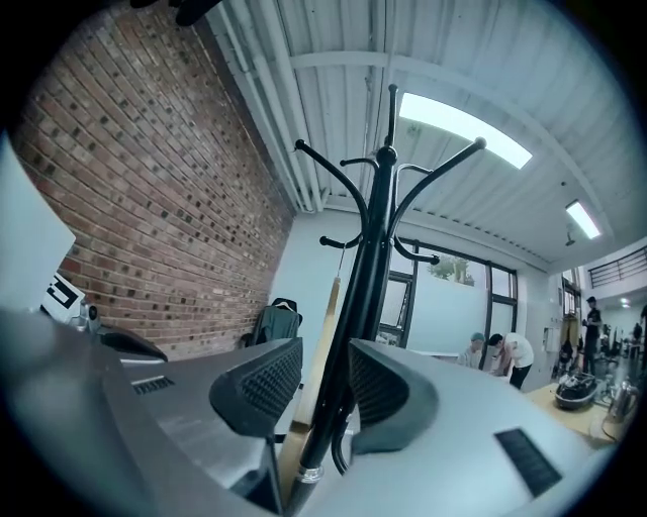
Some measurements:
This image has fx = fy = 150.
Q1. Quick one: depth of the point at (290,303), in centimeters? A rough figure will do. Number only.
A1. 196

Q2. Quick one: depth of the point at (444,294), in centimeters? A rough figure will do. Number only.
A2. 212

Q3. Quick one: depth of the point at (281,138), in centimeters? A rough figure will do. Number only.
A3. 122

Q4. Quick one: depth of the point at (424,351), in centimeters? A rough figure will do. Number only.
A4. 192

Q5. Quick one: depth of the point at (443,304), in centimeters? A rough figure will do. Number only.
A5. 208

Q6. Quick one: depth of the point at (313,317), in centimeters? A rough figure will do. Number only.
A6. 199

